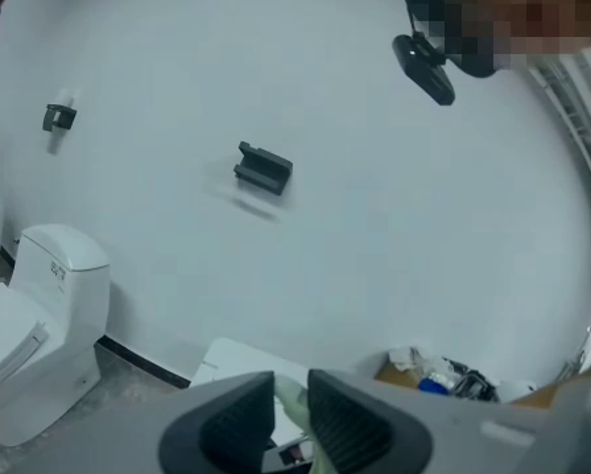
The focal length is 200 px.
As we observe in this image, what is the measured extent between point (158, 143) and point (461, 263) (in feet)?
4.316

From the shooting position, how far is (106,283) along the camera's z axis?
514 mm

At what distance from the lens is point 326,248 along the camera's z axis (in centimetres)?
70.3

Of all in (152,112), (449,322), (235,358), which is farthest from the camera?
(449,322)

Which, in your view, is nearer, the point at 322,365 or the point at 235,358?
the point at 235,358

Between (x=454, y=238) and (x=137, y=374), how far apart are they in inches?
64.18

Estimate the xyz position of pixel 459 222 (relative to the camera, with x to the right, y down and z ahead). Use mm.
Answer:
(677, -85, 703)

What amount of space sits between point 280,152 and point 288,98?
20.8 cm

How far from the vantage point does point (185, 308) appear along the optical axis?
0.708 metres

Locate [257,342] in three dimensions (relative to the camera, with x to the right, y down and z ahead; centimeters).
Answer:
(-15.5, 43.1, 72.6)

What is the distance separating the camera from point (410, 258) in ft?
2.328

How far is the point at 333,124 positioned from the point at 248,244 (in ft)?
1.706

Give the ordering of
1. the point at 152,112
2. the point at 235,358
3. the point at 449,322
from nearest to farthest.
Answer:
the point at 235,358 → the point at 152,112 → the point at 449,322

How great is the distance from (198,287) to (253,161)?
0.505 m

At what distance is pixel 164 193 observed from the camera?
0.675 m

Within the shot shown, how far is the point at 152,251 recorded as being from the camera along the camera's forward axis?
688mm

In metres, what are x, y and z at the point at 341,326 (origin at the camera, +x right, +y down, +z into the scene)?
(0.186, 0.354, 0.726)

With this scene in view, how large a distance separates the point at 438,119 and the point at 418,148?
18.3 cm

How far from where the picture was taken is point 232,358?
0.532m

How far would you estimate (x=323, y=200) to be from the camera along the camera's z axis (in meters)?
0.692

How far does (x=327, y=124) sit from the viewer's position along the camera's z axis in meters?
0.672

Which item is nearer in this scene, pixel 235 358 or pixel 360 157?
pixel 235 358
